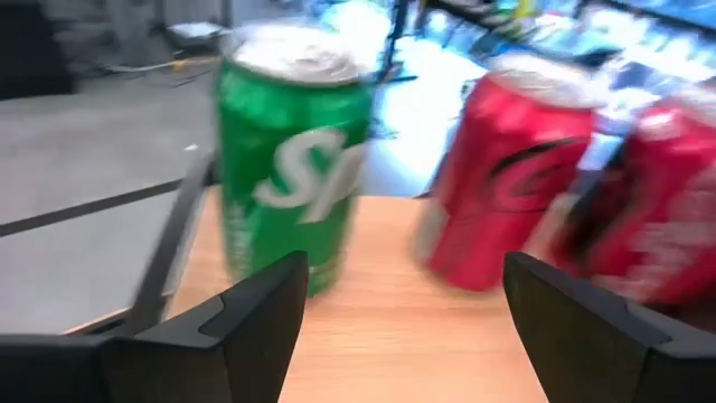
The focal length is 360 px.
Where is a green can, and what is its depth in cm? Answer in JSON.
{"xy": [294, 95], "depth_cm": 11.8}
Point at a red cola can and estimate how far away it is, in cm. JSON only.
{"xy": [523, 136], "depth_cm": 14.5}
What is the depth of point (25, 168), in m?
1.59
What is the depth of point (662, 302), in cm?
20.0
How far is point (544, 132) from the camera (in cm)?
14.2
